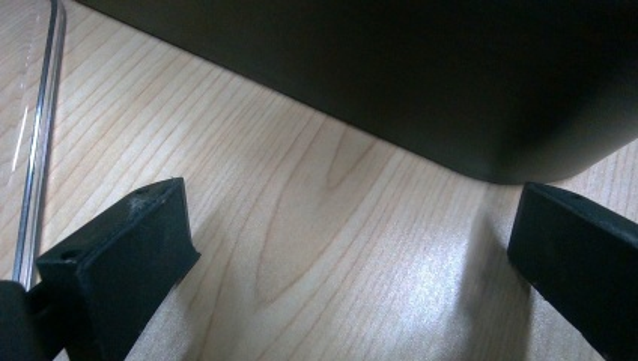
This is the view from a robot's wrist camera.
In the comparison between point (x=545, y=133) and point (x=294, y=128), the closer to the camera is point (x=545, y=133).
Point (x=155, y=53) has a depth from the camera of 127 millimetres.
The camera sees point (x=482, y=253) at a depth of 95 millimetres.
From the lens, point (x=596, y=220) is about 62 millimetres away.
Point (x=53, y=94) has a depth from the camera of 118 millimetres.
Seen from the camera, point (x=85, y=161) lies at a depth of 107 millimetres.
